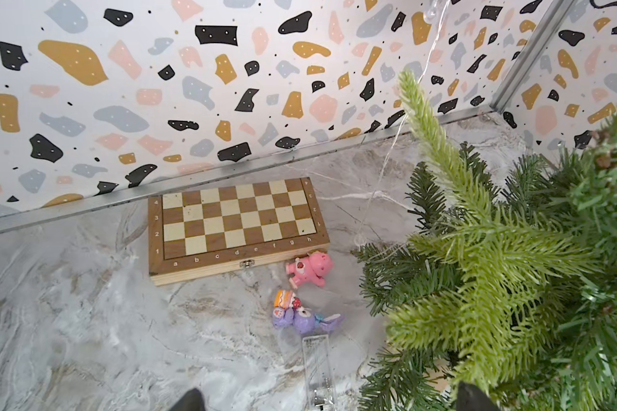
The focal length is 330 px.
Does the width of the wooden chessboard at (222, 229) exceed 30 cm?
No.
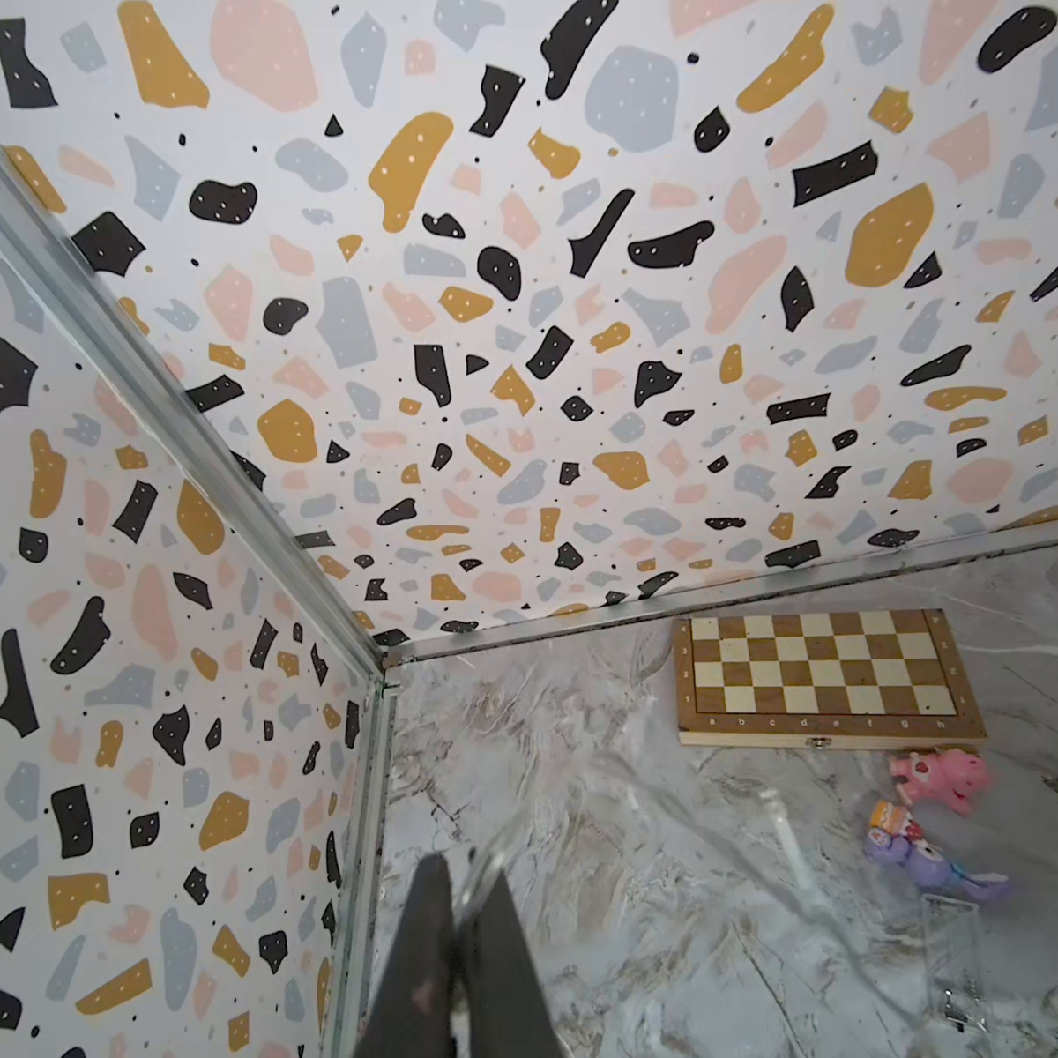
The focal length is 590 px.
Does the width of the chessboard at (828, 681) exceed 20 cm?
No.
